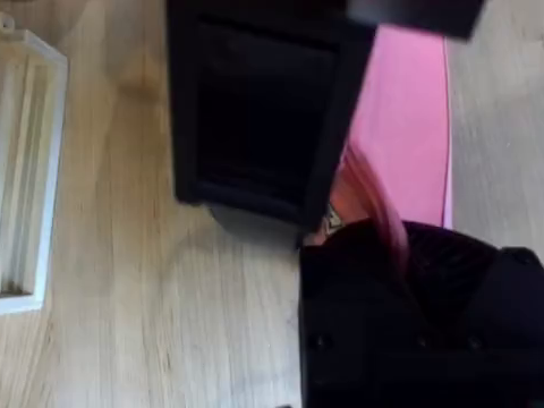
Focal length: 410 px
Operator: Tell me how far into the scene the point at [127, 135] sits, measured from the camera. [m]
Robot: 0.302
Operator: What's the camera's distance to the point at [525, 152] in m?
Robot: 0.258
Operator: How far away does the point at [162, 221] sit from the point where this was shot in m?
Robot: 0.288
